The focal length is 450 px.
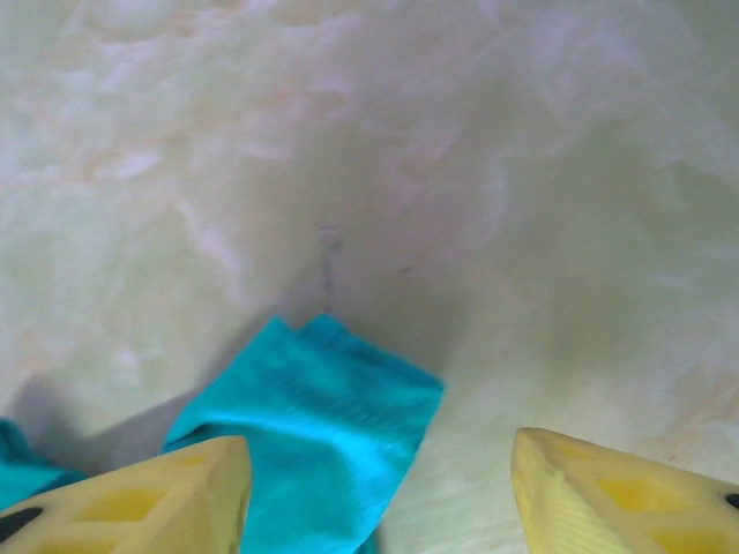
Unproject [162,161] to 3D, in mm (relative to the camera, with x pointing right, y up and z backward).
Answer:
(-72, 40, -152)

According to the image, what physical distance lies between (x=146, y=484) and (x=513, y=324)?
87 millimetres

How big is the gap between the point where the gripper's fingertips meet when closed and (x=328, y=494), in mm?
34

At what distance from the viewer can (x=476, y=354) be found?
119 millimetres

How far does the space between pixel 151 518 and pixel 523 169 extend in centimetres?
10.6

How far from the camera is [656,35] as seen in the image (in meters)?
0.103

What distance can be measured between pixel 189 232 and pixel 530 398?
0.381ft

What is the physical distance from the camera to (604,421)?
0.109 meters

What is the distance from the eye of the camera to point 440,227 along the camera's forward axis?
0.397 ft

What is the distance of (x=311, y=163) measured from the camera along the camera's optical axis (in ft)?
0.437

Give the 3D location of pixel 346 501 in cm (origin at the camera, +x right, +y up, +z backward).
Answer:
(-0.7, -5.8, -11.6)

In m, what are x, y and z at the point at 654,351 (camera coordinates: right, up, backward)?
(0.066, -0.017, -0.105)

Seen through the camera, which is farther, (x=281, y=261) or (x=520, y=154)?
(x=281, y=261)

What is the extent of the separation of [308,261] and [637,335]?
89 millimetres

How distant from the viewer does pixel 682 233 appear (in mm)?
102

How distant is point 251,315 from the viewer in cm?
14.2

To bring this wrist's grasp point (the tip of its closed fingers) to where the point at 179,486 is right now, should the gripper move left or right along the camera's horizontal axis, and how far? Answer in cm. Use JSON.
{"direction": "left", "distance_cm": 3.2}

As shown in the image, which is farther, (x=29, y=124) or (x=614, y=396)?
(x=29, y=124)

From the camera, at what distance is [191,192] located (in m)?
0.148

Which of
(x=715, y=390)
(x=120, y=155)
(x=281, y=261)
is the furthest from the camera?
(x=120, y=155)

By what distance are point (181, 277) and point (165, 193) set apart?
0.029 m

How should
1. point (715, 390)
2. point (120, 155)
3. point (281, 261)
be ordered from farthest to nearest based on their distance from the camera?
point (120, 155)
point (281, 261)
point (715, 390)

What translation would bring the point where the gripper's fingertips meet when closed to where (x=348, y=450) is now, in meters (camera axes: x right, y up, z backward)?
(-0.008, -0.008, -0.023)

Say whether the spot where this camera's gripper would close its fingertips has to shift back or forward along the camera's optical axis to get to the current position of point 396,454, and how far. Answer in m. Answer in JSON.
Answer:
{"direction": "forward", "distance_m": 0.020}

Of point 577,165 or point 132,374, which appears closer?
point 577,165

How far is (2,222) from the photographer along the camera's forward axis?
180 mm
